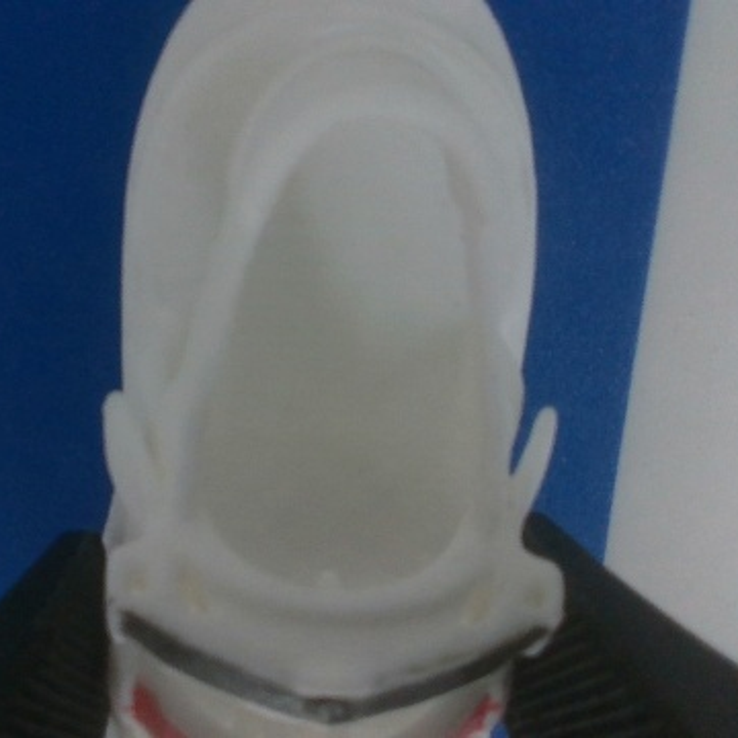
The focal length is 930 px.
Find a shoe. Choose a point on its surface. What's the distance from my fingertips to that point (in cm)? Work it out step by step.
Where the fingertips would meet: pixel (316, 596), depth ≈ 11.9 cm
Shoe: pixel (333, 595), depth ≈ 12.3 cm
Ahead = object depth − fingertip depth = 12.3 − 11.9 = 0.4 cm
Right of the fingertips ≈ 0.2 cm
Down from the fingertips ≈ 0.1 cm
Total distance = √(ahead² + right² + down²) = √(0.4² + 0.2² + 0.1²) = 0.5 cm
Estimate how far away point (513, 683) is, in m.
0.11
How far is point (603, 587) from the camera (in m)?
0.10
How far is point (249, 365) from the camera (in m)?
0.13
